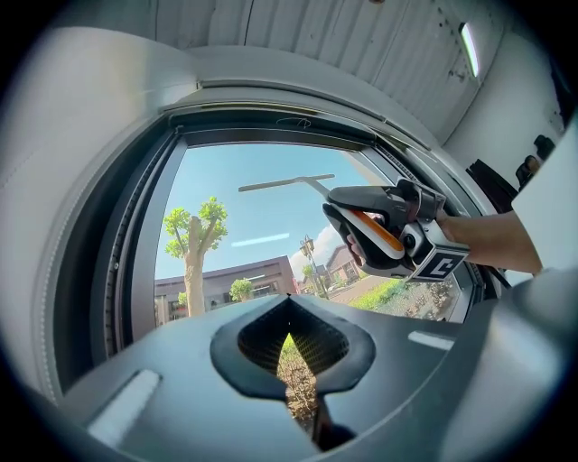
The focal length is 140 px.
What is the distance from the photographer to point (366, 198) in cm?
15.1

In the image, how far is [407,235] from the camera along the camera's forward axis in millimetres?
118

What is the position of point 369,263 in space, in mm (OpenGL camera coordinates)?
(95, -42, -142)

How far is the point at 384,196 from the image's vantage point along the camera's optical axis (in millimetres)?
144

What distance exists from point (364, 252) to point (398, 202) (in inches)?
2.96

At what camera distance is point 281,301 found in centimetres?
9.0

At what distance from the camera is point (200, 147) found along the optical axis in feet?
1.227

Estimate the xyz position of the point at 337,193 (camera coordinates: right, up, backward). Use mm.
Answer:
(63, 44, -165)

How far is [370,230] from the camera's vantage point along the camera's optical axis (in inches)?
5.55

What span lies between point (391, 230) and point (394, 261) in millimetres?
42

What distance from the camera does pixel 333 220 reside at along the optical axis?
0.596 ft

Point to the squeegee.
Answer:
(284, 183)

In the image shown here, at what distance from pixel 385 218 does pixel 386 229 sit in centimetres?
1.4

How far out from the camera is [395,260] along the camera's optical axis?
12.8cm
